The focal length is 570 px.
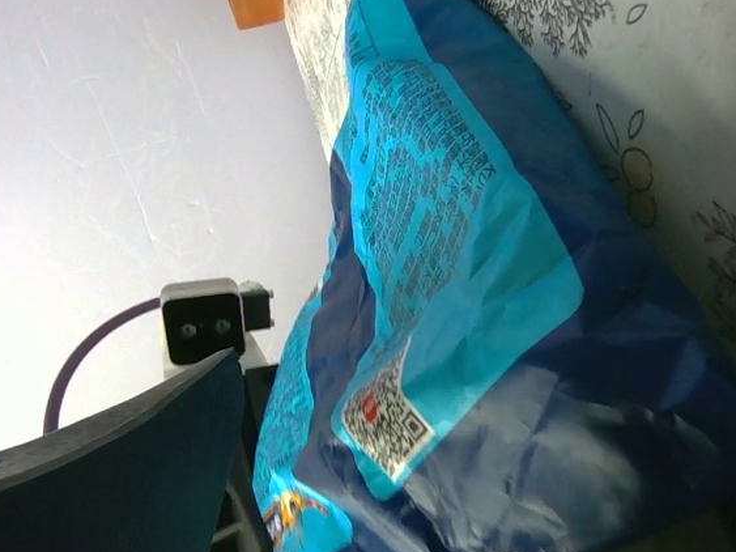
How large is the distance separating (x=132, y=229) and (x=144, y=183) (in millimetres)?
52

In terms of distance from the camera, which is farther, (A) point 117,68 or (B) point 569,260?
(A) point 117,68

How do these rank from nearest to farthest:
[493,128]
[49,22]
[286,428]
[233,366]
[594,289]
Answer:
[594,289], [493,128], [233,366], [286,428], [49,22]

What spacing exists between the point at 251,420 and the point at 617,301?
8.18 inches

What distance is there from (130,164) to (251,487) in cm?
49.7

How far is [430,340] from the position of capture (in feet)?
0.363

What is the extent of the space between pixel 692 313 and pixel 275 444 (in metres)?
0.159

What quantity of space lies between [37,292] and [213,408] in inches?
23.62

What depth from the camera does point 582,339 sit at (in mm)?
84

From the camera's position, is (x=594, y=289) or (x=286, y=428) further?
(x=286, y=428)

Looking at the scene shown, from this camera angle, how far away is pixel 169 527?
101 millimetres

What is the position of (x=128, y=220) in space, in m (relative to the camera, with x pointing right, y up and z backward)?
(-0.262, 0.061, -0.635)

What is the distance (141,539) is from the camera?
0.298 feet

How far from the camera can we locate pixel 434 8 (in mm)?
147

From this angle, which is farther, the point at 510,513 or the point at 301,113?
the point at 301,113

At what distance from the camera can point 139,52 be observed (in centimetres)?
61.5

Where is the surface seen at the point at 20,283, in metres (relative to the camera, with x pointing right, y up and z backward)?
(-0.374, -0.008, -0.625)

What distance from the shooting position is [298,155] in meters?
0.656

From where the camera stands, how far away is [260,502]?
21.5cm

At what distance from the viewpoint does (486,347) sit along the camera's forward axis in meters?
0.096

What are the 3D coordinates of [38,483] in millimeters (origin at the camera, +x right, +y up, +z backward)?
(-39, -25, -68)

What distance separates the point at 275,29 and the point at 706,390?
2.122 feet

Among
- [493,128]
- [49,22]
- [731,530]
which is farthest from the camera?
[49,22]
